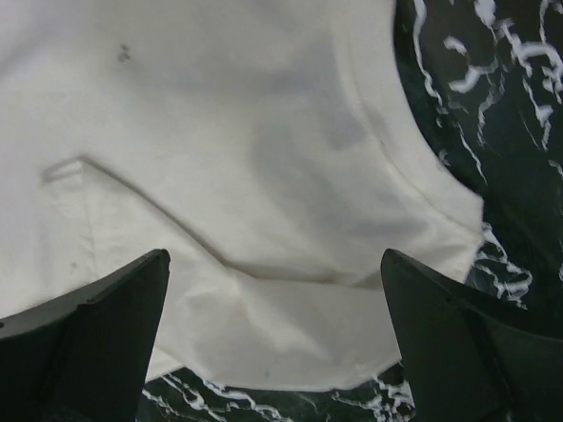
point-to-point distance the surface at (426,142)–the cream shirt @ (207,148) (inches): 5
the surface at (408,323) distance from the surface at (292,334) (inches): 5
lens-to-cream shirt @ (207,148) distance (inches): 9
